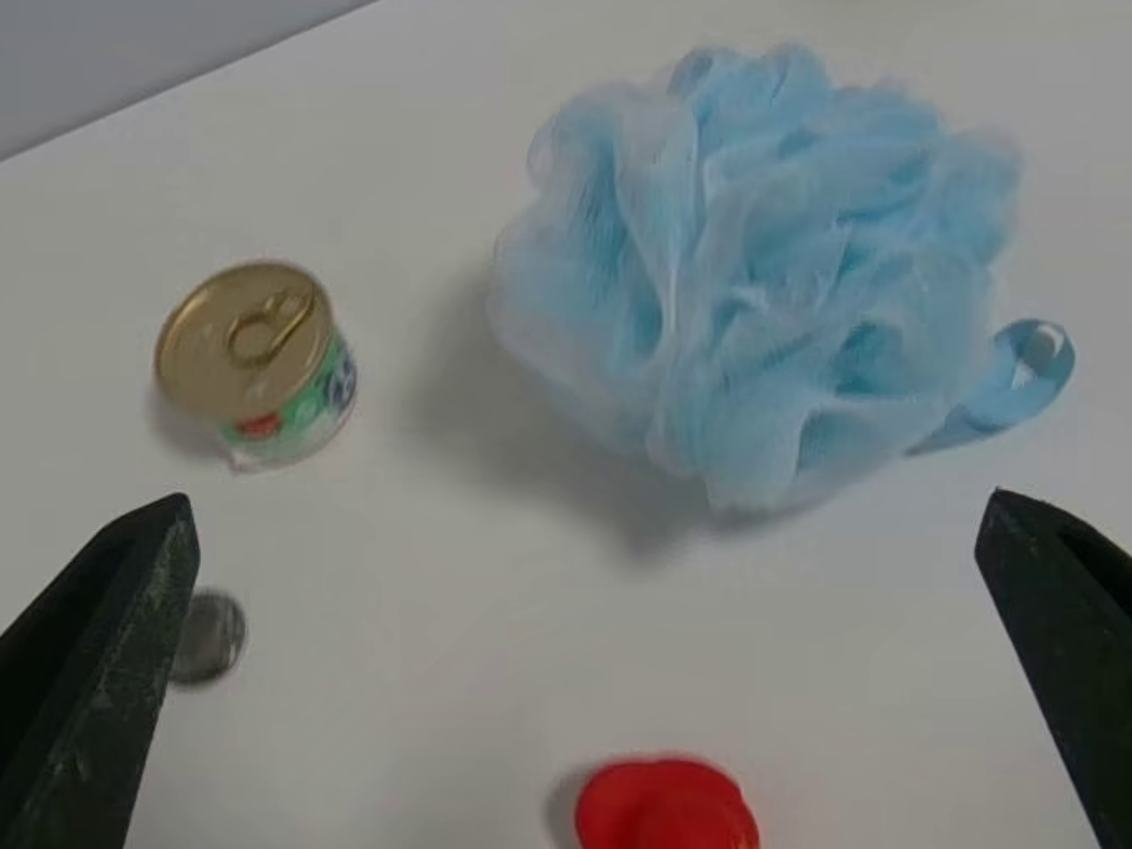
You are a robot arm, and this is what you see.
[request] Before I do anything, I need to know how wide the pouf is. Measure in centimeters. Tell me briefly.
[reply] Width-wise, the pouf comes in at 13.3 cm.
